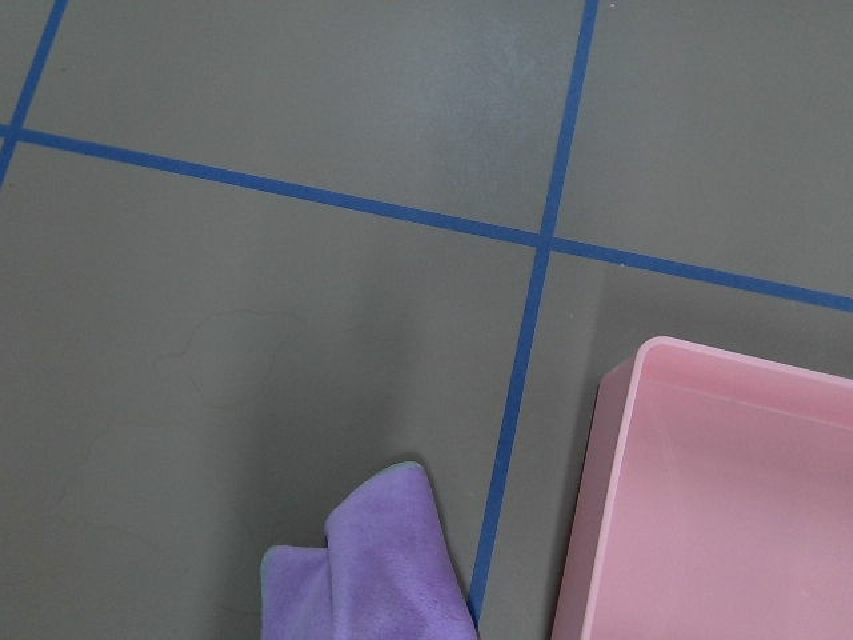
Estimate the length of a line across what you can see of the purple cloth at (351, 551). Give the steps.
Actual span ≈ 11.3 cm
Opposite edges: (268, 551), (447, 551)
Span in the image = 447 - 268 = 179 px
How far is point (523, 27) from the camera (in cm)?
46.5
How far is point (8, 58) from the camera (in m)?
0.47
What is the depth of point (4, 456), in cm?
41.8
